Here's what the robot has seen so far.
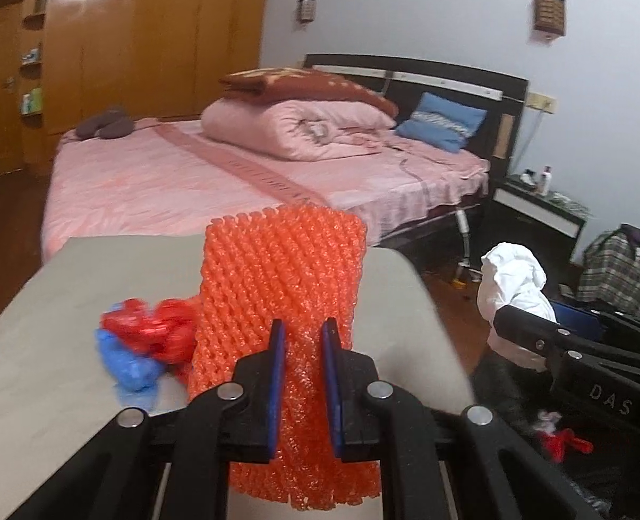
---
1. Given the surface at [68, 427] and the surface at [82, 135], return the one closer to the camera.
surface at [68, 427]
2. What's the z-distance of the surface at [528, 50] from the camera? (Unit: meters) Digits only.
1.3
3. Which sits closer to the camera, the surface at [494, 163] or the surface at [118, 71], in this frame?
surface at [494, 163]
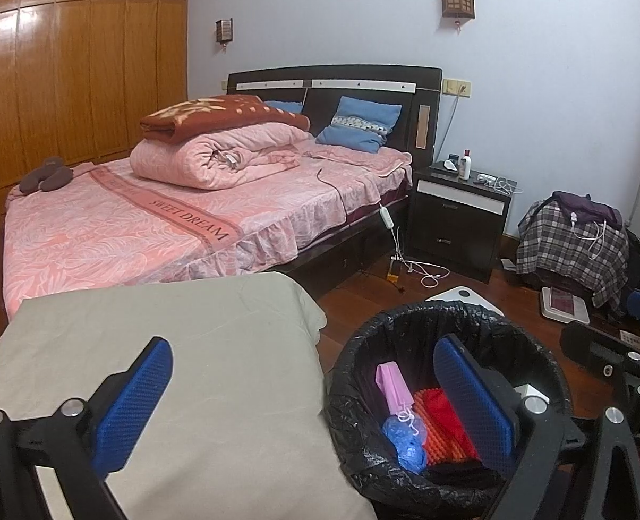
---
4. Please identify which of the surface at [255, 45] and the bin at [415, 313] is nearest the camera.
bin at [415, 313]
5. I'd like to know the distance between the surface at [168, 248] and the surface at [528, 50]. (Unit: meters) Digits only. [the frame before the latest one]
2.0
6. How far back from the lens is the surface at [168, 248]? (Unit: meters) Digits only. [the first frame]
0.4
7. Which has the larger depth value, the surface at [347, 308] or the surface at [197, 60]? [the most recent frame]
surface at [197, 60]
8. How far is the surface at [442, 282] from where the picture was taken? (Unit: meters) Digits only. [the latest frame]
1.5
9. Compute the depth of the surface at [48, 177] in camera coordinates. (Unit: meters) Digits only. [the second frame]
1.3
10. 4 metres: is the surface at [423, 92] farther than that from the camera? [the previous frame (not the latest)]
no
